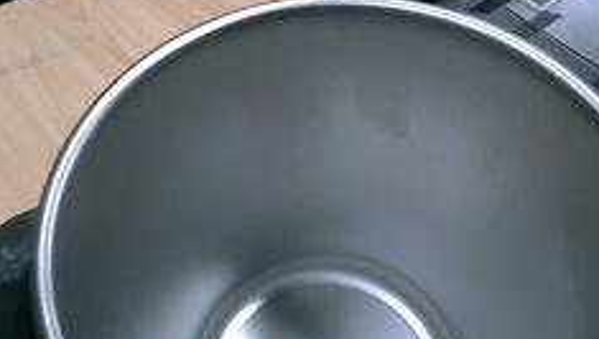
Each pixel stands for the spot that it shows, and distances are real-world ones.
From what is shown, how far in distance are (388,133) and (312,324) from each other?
0.130 ft

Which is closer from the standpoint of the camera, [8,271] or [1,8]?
[8,271]

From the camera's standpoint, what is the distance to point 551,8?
5.354 feet

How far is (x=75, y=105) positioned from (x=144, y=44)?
77 mm

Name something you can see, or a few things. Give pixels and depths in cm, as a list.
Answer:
- steel cup (365, 215): 10.5 cm

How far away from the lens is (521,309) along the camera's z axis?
88mm

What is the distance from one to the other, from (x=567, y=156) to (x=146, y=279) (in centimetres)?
6.7

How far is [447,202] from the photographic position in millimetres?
96

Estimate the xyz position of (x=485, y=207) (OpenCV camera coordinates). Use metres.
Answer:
(0.031, 0.006, 0.093)

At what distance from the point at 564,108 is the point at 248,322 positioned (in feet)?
0.217

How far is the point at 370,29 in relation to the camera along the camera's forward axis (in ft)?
0.291

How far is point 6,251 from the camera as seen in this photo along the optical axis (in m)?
0.069

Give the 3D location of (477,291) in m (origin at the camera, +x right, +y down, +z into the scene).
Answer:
(0.031, 0.021, 0.095)

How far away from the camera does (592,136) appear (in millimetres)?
79

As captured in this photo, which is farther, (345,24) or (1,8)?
(1,8)

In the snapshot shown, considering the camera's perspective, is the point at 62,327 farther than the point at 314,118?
No

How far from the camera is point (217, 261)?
0.099 metres

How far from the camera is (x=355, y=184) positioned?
0.332ft
